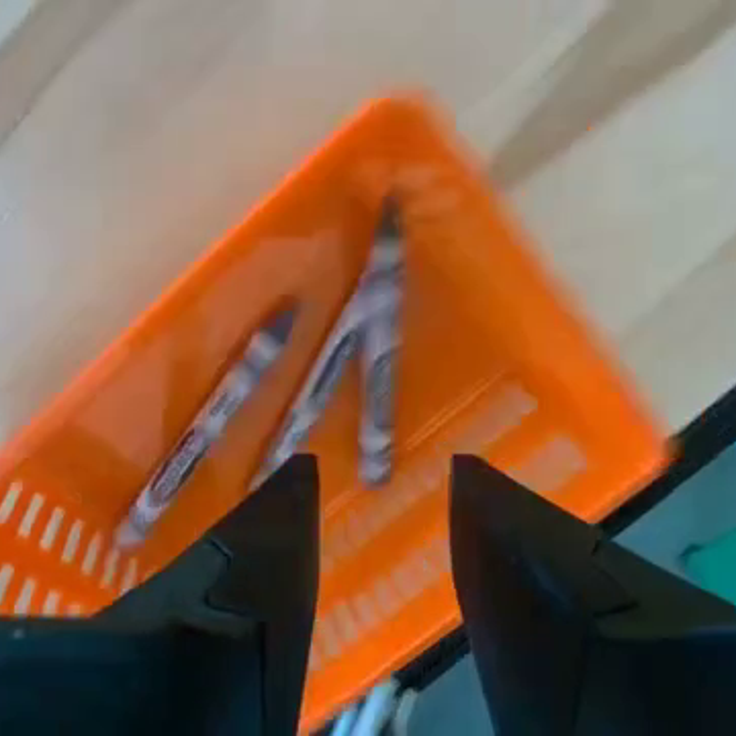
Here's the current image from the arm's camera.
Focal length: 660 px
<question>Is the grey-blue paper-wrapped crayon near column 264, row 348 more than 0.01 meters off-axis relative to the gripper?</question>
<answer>Yes</answer>
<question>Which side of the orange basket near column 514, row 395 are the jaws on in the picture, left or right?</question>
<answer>Left</answer>
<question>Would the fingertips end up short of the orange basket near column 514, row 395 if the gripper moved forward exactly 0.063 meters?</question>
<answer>Yes</answer>
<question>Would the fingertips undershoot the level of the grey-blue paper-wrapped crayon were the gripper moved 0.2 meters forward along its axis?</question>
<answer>No</answer>
